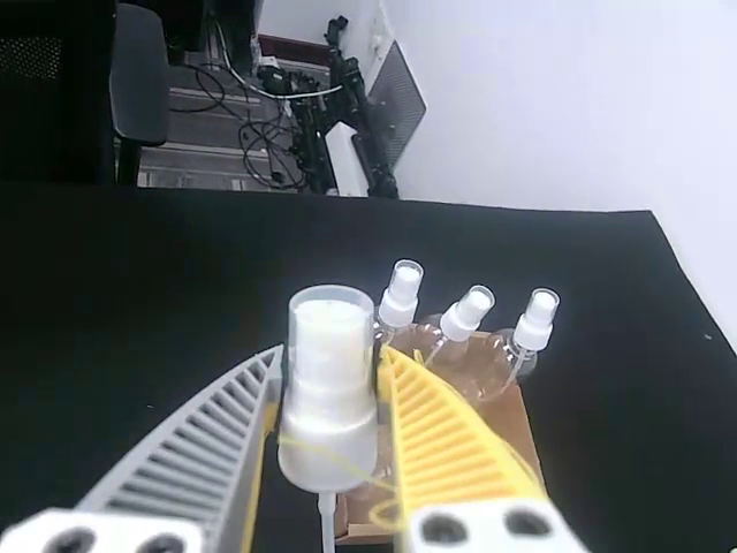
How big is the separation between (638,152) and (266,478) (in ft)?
2.24

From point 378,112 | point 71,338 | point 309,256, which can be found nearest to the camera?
point 71,338

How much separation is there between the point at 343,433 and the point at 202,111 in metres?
1.68

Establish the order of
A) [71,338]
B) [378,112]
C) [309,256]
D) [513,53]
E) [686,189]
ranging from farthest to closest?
[378,112]
[513,53]
[686,189]
[309,256]
[71,338]

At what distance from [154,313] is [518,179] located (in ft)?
2.52

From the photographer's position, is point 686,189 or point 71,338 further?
point 686,189

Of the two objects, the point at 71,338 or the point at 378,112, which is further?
the point at 378,112

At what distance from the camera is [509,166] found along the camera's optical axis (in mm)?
1016

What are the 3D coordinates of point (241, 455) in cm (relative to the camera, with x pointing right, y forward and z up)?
(-2.0, 9.2, -3.3)

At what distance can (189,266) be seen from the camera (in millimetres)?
459

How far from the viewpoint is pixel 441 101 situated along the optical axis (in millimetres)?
1238

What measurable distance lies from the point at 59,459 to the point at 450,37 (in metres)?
1.16

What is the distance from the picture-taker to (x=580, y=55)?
0.85 meters

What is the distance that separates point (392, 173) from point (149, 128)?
37.01 inches

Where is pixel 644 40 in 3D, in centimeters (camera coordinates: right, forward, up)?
(41.0, 74.2, 32.3)

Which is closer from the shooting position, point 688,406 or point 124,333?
point 124,333

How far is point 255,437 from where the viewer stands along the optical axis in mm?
99

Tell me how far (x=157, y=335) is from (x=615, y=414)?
428 mm

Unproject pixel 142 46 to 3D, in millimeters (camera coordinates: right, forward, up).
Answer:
(-286, 707, 299)

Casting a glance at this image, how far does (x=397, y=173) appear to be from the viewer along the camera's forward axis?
1.45 metres

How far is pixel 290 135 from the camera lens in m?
1.71

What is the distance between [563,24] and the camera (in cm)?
88.3

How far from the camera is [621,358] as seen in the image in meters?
0.55
